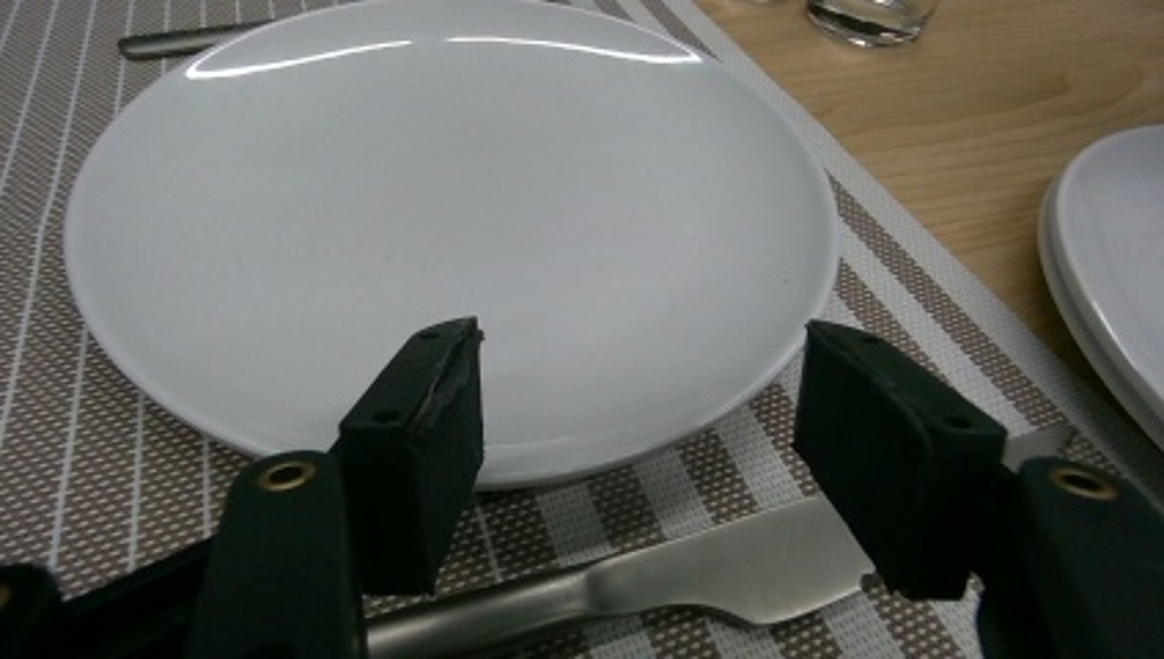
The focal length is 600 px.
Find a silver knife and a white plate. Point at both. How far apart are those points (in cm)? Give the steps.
Silver knife: pixel (687, 577), depth ≈ 12.9 cm
White plate: pixel (440, 207), depth ≈ 21.8 cm
Difference across the image ≈ 12.4 cm
Depth difference = 21.8 - 12.9 = 8.9 cm
Total distance = √(difference across the image² + depth difference²) = √(12.4² + 8.9²) = 15.3 cm
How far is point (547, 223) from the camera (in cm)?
21.5
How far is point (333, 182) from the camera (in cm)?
20.4
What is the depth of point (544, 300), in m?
0.19
